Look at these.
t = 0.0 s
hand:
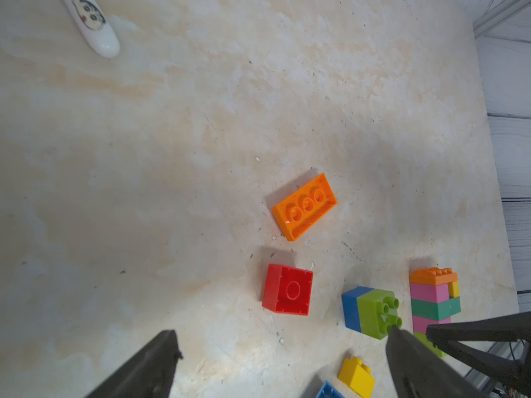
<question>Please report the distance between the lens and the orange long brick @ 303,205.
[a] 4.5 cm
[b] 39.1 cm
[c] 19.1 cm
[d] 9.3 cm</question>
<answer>[c] 19.1 cm</answer>
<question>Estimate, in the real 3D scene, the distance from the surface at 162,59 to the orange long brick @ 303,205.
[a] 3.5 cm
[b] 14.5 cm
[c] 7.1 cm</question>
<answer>[b] 14.5 cm</answer>
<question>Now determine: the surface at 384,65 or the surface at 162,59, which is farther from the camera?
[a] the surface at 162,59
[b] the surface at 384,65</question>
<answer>[b] the surface at 384,65</answer>
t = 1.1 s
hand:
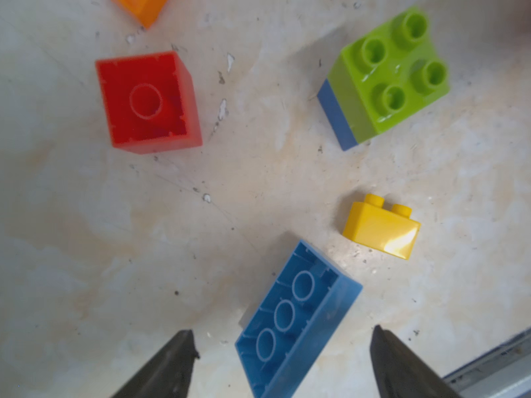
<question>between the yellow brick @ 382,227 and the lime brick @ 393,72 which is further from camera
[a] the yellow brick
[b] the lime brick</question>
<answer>[a] the yellow brick</answer>
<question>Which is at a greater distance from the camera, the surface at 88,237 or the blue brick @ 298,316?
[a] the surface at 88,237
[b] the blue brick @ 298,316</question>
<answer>[a] the surface at 88,237</answer>
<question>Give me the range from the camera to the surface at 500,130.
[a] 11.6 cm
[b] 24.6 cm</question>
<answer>[a] 11.6 cm</answer>
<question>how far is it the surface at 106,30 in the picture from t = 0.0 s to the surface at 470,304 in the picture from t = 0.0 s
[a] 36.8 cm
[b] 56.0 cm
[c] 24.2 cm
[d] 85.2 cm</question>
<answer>[b] 56.0 cm</answer>
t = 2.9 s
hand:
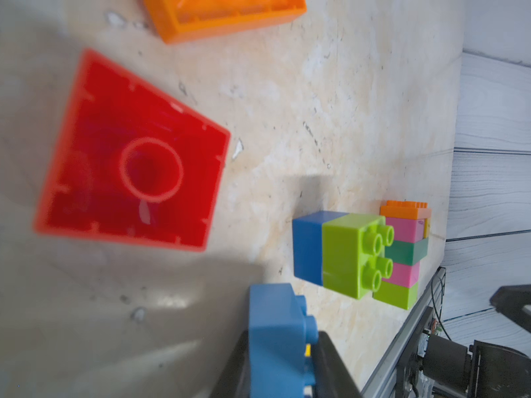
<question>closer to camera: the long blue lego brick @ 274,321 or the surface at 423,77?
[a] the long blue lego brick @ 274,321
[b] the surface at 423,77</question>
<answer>[a] the long blue lego brick @ 274,321</answer>
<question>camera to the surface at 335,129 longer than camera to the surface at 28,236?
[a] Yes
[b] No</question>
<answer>[a] Yes</answer>
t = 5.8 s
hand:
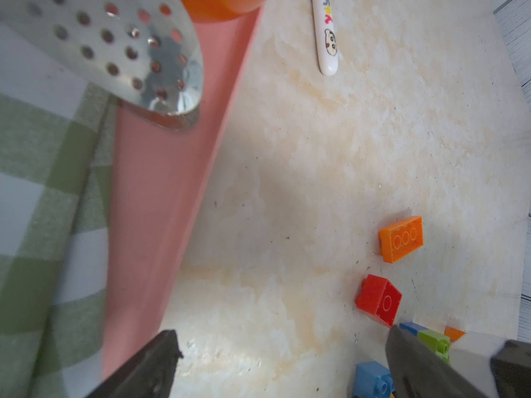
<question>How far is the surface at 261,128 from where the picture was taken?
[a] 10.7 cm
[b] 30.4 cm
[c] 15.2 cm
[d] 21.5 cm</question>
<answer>[c] 15.2 cm</answer>
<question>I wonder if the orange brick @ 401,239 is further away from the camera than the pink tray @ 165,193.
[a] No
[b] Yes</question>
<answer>[b] Yes</answer>
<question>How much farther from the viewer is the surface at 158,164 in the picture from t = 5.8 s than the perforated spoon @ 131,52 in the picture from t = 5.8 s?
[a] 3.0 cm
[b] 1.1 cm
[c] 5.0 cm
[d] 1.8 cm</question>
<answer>[c] 5.0 cm</answer>
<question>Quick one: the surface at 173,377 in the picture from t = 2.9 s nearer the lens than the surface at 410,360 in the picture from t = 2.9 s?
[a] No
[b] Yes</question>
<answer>[b] Yes</answer>
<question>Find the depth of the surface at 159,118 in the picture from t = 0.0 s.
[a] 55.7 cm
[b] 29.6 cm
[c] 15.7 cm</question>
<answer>[c] 15.7 cm</answer>
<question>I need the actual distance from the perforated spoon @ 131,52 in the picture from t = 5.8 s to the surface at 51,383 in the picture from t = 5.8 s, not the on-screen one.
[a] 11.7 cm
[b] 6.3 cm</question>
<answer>[a] 11.7 cm</answer>
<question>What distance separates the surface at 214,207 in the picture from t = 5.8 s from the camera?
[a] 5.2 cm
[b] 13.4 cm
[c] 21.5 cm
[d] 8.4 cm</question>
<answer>[b] 13.4 cm</answer>
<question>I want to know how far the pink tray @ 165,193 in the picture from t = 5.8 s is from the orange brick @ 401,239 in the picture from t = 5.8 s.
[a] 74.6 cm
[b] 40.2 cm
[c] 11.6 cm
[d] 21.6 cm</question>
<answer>[d] 21.6 cm</answer>
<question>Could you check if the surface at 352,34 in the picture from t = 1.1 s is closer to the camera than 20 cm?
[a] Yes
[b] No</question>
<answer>[a] Yes</answer>
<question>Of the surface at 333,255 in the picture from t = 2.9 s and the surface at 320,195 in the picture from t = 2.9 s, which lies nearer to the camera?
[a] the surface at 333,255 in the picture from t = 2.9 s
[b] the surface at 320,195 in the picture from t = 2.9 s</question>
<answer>[a] the surface at 333,255 in the picture from t = 2.9 s</answer>
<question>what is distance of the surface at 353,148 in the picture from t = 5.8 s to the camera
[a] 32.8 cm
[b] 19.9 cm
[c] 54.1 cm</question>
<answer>[b] 19.9 cm</answer>
